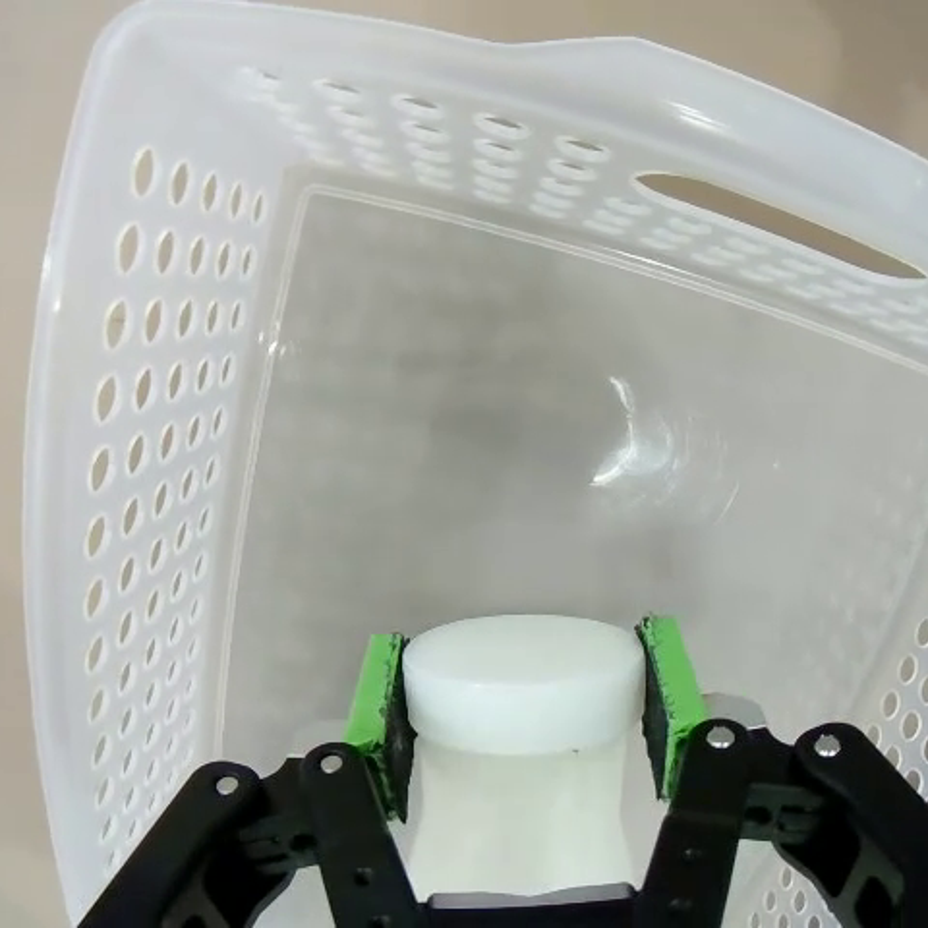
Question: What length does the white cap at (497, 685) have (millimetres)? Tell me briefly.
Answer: It measures roughly 48 mm.

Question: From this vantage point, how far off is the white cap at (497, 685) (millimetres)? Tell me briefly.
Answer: That's 130 mm.

